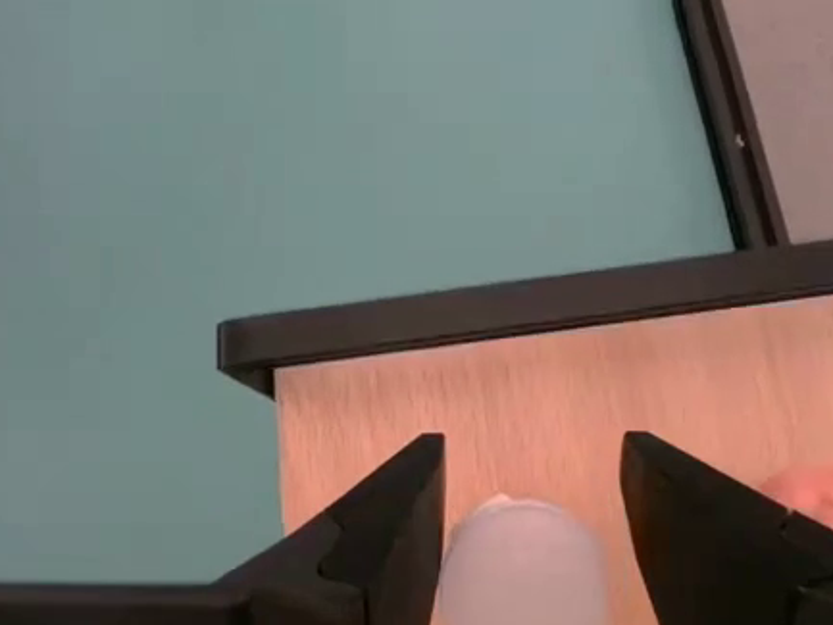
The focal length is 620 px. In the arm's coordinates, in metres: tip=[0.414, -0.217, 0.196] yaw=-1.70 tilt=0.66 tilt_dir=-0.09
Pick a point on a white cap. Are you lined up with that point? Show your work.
White cap: pixel (522, 577)
Going straight down, the gripper lands at: (520, 480)
Error right in the image: about -0.003 m
Error up in the image: about -0.019 m
Image right, in the arm's axes = (cos(yaw), sin(yaw)) = (cos(-1.70), sin(-1.70)) = (-0.129, -0.992)
Image up, in the arm's axes = (-sin(yaw), cos(yaw)) = (0.992, -0.129)
Move = error right * image right + error up * image up = -0.003 * (-0.129, -0.992) + (-0.019) * (0.992, -0.129) = (-0.018, 0.005) m
New position = tip + move = (0.414, -0.217) + (-0.018, 0.005) = (0.396, -0.212) m
Distance to move = sqrt((-0.018)^2 + 0.005^2) = 0.019 m
Lined up (within 0.02 m)? 0.019 < 0.02, so yes
